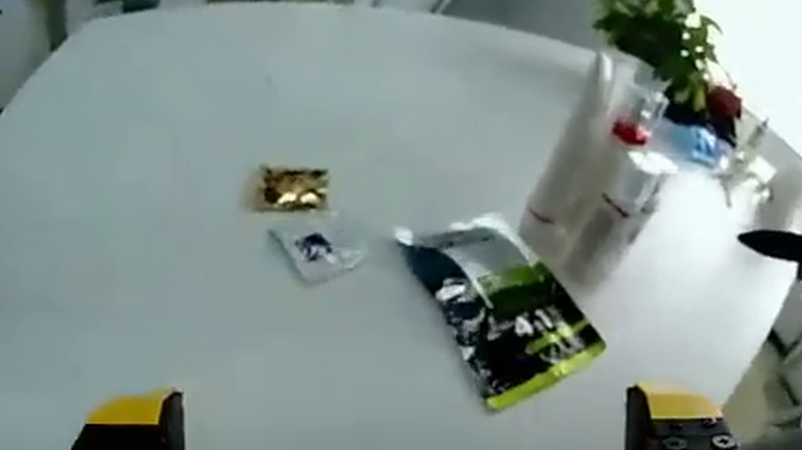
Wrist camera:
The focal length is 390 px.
Width across the gold foil packet, please.
Answer: Just about 6.1 centimeters.
Depth estimate for the gold foil packet, please.
Answer: The gold foil packet sits about 33.4 centimeters away.
